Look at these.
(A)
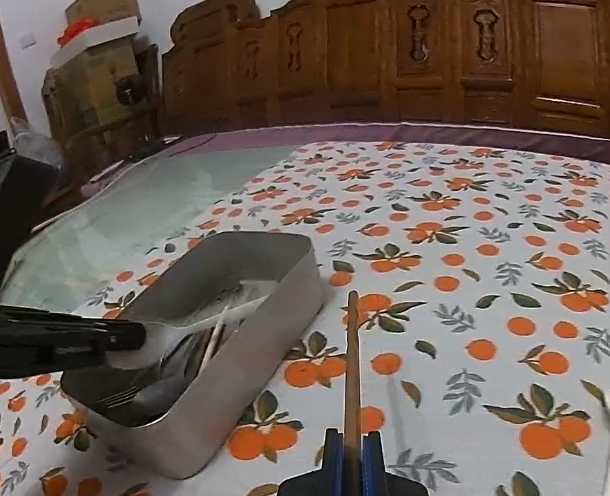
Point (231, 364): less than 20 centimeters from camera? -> no
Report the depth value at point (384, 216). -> approximately 47.5 centimeters
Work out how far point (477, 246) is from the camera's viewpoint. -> approximately 38.2 centimeters
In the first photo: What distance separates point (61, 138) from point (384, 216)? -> approximately 195.8 centimeters
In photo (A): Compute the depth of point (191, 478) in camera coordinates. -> approximately 22.7 centimeters
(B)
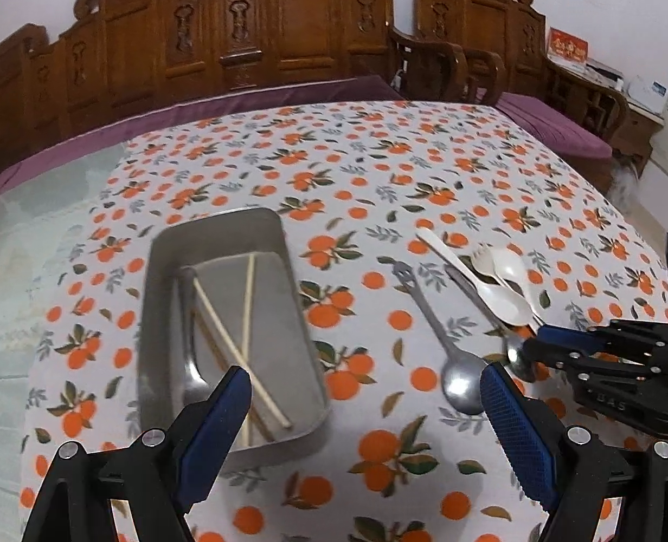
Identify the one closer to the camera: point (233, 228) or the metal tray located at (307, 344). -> the metal tray located at (307, 344)
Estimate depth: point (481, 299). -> approximately 28.9 centimeters
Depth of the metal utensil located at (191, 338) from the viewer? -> approximately 26.2 centimeters
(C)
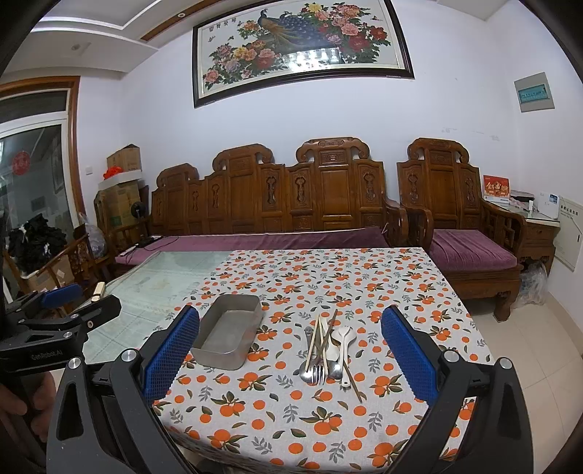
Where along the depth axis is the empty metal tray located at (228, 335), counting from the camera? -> approximately 49.2 centimeters
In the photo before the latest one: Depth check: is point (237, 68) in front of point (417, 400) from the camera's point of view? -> no
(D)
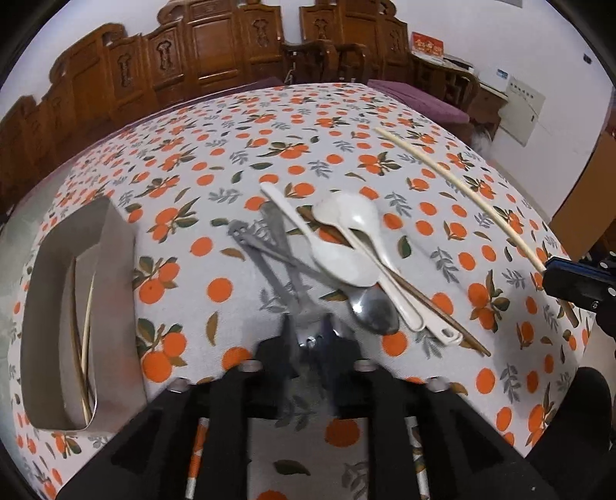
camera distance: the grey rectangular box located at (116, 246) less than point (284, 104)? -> yes
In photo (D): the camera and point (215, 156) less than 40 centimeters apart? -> yes
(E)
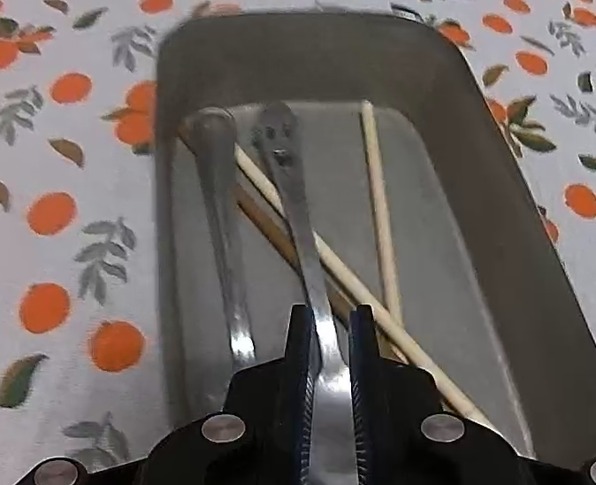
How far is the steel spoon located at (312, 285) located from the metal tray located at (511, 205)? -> approximately 7.7 centimeters
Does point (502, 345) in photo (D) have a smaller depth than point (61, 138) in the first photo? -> yes
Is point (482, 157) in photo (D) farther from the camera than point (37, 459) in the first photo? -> yes
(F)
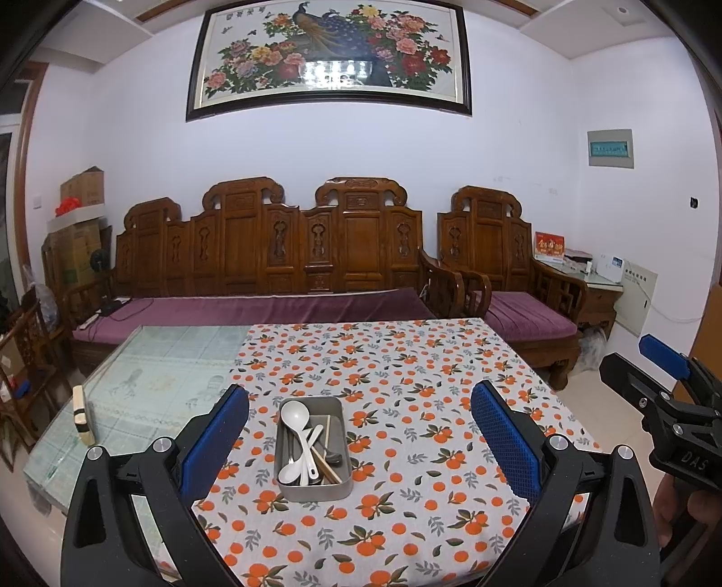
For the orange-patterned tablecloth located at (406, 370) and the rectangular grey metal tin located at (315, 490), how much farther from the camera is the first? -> approximately 35.7 centimeters
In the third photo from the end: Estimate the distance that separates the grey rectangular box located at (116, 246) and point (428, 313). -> approximately 26.0 centimeters
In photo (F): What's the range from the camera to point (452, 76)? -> approximately 122.4 centimeters
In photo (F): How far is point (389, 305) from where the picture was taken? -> approximately 138.8 centimeters
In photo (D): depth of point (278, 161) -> approximately 26.6 centimeters
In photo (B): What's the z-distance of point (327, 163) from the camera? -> approximately 45.7 centimeters
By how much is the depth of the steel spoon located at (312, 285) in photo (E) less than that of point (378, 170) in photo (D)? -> 6.2 centimeters
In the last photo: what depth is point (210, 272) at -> approximately 147.7 centimeters
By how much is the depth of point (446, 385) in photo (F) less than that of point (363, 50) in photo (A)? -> 71.5 centimeters
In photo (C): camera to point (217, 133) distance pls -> approximately 162.9 centimeters
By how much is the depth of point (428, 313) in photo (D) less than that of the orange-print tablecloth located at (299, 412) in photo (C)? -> 13.8 centimeters
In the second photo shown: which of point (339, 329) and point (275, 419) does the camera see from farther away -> point (339, 329)
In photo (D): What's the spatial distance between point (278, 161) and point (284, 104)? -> approximately 23.4 centimeters
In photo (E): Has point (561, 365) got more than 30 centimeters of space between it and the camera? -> no
